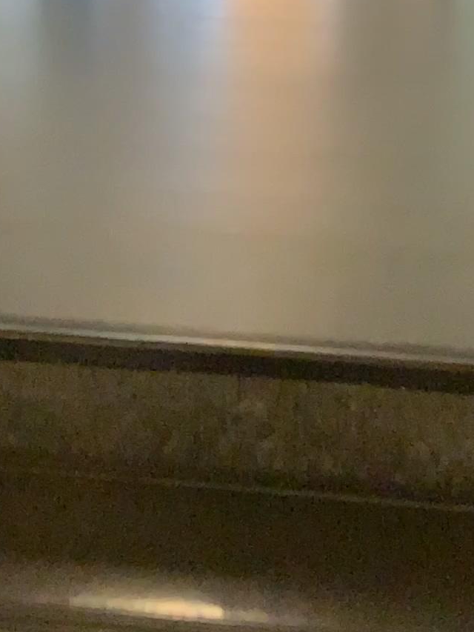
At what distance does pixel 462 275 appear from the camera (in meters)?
1.52

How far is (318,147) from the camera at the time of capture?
209cm

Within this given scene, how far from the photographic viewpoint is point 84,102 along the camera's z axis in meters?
2.35

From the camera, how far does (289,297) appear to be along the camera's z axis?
4.72 ft

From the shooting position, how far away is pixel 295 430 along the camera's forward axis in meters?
1.34

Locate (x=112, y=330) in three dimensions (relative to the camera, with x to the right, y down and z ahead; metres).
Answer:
(-0.14, 0.02, 1.34)

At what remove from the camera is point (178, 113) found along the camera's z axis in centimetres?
229

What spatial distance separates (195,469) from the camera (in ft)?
4.47

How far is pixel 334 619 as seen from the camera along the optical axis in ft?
3.78

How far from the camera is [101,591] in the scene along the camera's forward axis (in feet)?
3.85

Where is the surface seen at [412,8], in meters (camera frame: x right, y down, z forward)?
(0.57, -0.98, 3.70)
